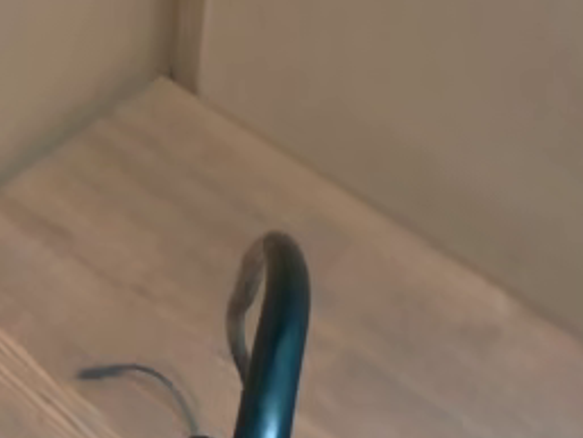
Question: What is the distance between the camera and the spot at (x=368, y=314) (cm)? Leave out the unit.
Answer: 74.8

Question: How distant is the spot at (x=209, y=337) from the spot at (x=463, y=250) (cm)? Leave out the unit.
Answer: 29.0

Question: Find the depth of the spot at (x=389, y=307). Answer in cm. Leave out the unit.
Answer: 75.8

